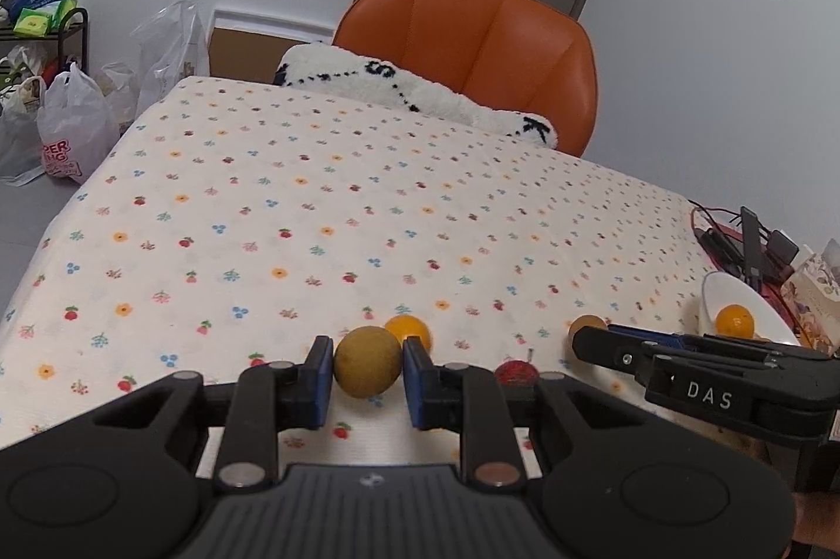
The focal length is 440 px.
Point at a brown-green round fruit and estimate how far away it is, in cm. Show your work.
Location: (367, 363)
Opposite edges: (367, 326), (367, 396)
Apparent size = 396 - 326 = 70 px
Actual size: about 2.5 cm
Distance = focal length * actual size / apparent size = 440 * 2.5 / 70 = 15.7 cm
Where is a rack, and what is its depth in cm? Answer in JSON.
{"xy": [64, 33], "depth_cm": 108.8}
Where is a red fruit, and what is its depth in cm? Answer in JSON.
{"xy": [514, 371], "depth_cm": 18.7}
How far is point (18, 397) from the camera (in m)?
0.123
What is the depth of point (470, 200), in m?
0.330
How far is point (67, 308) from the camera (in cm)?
16.1
